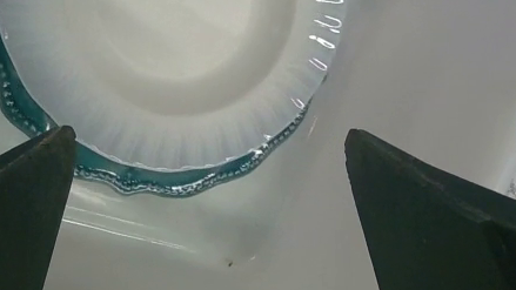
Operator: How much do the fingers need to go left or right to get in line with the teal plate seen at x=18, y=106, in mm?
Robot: 97mm to the left, more or less.
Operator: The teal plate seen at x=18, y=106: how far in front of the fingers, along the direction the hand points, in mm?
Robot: Close to 56mm.
